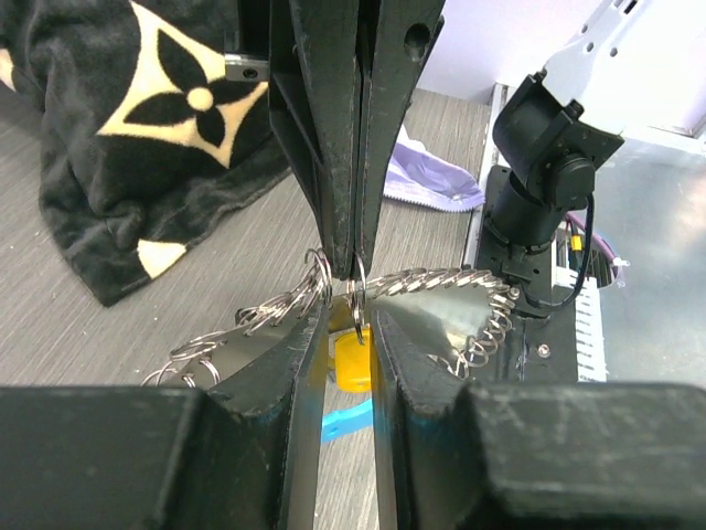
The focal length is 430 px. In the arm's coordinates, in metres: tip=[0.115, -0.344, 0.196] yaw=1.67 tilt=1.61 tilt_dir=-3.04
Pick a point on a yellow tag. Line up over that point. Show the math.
Yellow tag: at (351, 358)
Where the gripper would land: (343, 339)
Offset right in the image ≈ 0.004 m
Offset up in the image ≈ -0.003 m
Image right, in the arm's axes = (cos(yaw), sin(yaw)) = (cos(1.67), sin(1.67)) = (-0.099, 0.995)
Image up, in the arm's axes = (-sin(yaw), cos(yaw)) = (-0.995, -0.099)
Move = offset right × image right + offset up × image up = 0.004 × (-0.099, 0.995) + (-0.003) × (-0.995, -0.099) = (0.003, 0.004) m
Target = tip + move = (0.115, -0.344) + (0.003, 0.004) = (0.118, -0.340) m
Length of the move = √(0.003² + 0.004²) = 0.005 m
Already lined up (within 0.02 m)? 0.005 < 0.02, so yes
